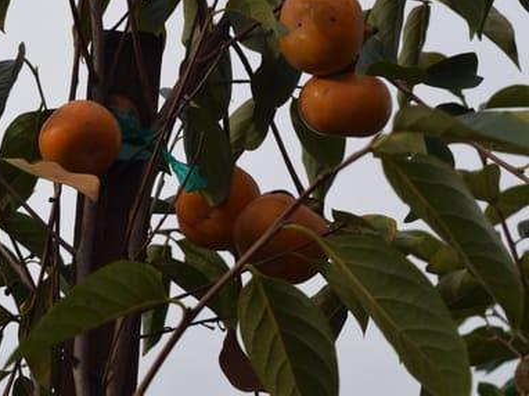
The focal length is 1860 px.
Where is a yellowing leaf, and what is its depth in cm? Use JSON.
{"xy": [60, 176], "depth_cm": 139.1}
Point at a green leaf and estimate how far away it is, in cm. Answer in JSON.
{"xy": [457, 225], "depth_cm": 132.2}
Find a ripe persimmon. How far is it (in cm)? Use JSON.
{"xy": [321, 28], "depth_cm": 150.8}
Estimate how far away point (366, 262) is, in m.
1.361
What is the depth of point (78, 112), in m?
1.520
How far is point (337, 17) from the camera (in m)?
1.518
